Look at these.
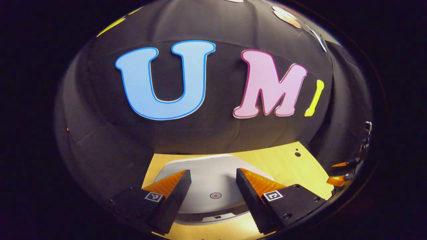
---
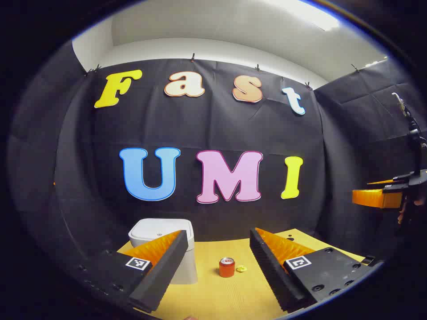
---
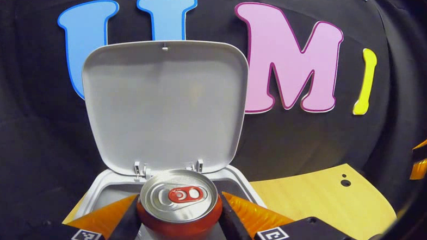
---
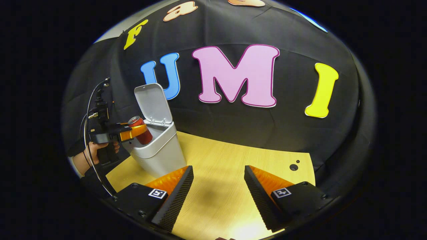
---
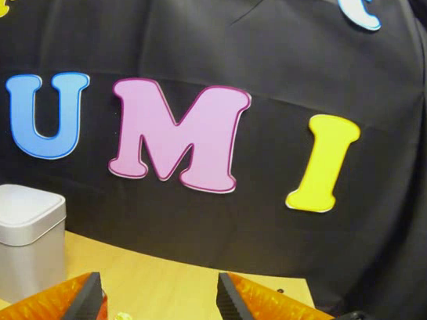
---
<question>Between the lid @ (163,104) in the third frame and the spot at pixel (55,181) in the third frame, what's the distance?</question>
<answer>About 69.1 cm.</answer>
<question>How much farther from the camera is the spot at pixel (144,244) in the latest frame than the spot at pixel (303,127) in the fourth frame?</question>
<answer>37.7 cm.</answer>
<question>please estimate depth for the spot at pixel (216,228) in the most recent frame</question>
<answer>About 71.5 cm.</answer>
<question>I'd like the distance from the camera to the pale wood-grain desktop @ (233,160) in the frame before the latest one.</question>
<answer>About 54.4 cm.</answer>
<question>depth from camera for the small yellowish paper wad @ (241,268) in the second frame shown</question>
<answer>About 42.4 cm.</answer>
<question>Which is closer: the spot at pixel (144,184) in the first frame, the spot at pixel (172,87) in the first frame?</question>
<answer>The spot at pixel (172,87) in the first frame.</answer>
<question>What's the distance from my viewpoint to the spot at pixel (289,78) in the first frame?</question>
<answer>About 33.0 cm.</answer>
